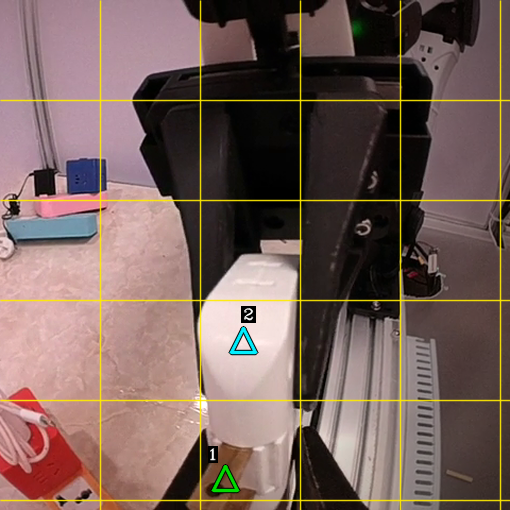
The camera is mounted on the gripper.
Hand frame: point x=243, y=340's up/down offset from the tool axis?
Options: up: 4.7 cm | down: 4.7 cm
up: 4.7 cm
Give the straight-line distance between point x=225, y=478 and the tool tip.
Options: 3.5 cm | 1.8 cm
3.5 cm
